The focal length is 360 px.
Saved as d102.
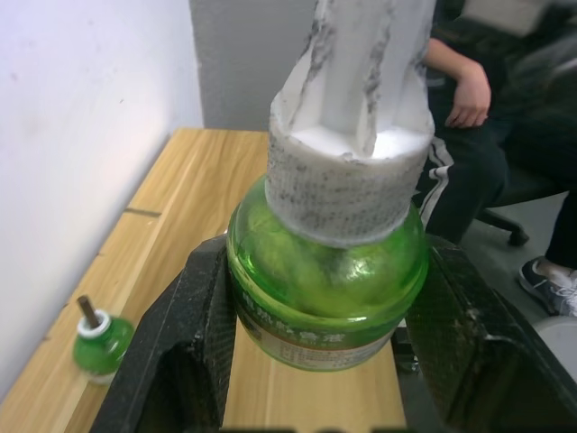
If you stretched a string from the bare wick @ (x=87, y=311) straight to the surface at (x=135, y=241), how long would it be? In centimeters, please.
14.3
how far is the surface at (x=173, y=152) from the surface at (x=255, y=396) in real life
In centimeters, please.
37.4
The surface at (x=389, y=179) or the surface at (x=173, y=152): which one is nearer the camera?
surface at (x=389, y=179)
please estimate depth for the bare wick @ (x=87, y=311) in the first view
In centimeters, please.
24.4
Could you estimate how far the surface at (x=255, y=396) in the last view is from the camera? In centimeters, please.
26.1
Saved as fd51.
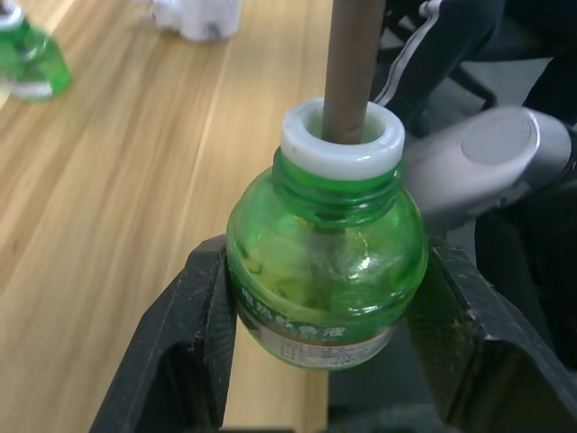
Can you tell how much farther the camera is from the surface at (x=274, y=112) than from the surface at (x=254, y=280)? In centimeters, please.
21.5
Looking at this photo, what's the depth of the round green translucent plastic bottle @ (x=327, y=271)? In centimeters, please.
6.4
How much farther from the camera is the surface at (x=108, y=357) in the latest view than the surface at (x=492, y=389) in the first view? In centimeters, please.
12.4
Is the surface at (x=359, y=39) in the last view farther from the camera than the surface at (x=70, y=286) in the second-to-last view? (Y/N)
N
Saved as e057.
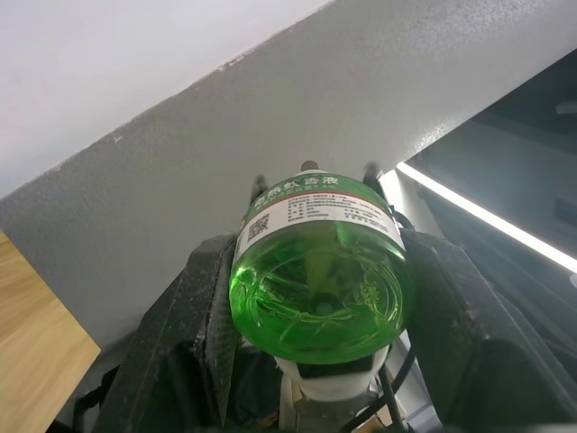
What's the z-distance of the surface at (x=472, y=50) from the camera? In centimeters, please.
81.1
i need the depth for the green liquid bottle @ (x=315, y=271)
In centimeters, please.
7.5
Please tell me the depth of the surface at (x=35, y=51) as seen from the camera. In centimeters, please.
31.1
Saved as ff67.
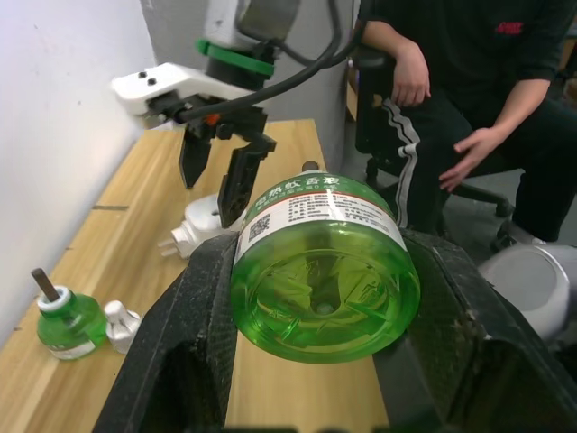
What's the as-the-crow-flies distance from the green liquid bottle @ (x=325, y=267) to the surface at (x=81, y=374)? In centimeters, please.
26.8
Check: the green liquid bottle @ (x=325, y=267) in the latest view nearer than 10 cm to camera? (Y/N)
Y
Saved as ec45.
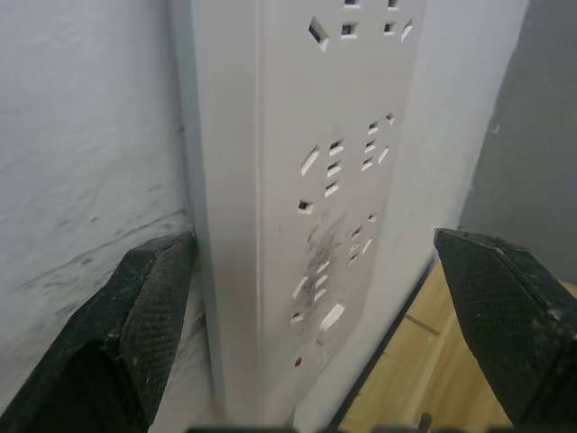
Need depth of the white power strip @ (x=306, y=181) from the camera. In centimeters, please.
9.3
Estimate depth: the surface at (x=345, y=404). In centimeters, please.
33.3
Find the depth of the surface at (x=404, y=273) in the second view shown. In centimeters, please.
6.8
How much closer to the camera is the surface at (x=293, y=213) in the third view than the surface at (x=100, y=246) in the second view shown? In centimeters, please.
13.5
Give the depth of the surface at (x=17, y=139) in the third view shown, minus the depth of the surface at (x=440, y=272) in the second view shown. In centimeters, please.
37.9
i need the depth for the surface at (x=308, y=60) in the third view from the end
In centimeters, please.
70.8
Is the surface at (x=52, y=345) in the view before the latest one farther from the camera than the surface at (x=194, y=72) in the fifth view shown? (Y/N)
Y
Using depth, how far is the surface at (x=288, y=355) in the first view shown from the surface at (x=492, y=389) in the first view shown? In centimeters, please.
3.7
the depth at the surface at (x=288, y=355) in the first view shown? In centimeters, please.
7.2
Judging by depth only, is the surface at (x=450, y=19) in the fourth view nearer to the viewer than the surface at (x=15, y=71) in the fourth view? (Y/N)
N
